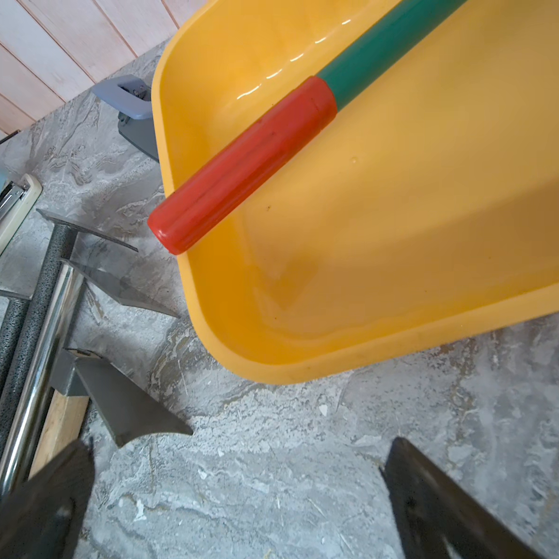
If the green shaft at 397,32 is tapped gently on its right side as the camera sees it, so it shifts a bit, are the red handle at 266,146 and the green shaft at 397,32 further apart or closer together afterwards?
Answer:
closer together
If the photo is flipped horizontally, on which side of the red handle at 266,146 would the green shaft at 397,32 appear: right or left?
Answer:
left
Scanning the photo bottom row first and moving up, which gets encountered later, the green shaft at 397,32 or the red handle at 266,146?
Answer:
the green shaft
